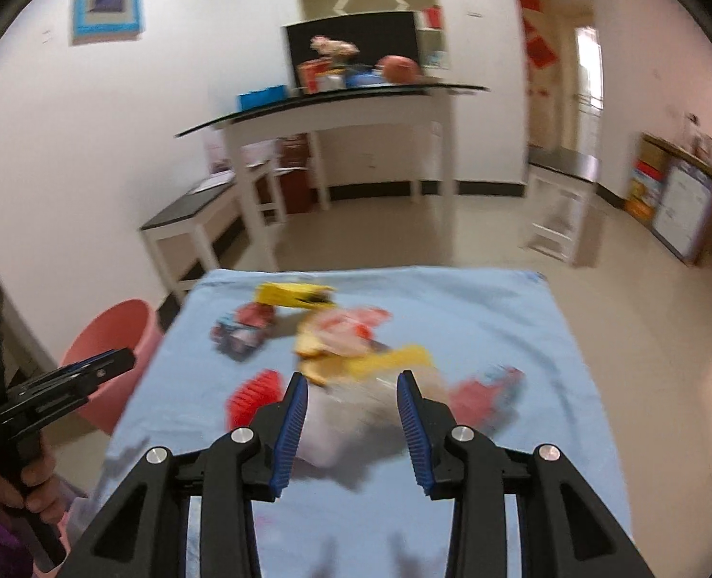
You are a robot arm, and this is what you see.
The distance from the camera to the point at [278, 452] is seventy-one millimetres.
The distance from the camera to the point at [238, 434] is seventy-one millimetres.
The distance from the camera to the point at [123, 399] is two hundred sixty-two millimetres.
